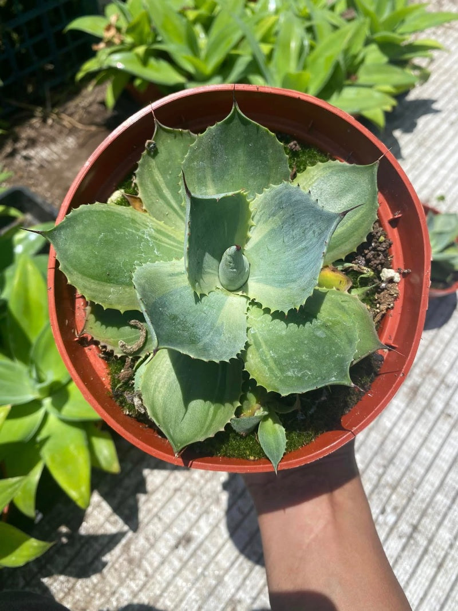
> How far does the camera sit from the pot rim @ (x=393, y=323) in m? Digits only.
0.277
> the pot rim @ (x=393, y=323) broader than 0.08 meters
yes
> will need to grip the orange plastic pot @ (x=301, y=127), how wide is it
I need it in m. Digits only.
0.178
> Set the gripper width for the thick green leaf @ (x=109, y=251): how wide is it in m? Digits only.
0.043
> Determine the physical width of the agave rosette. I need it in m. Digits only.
0.145
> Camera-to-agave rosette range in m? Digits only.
0.248
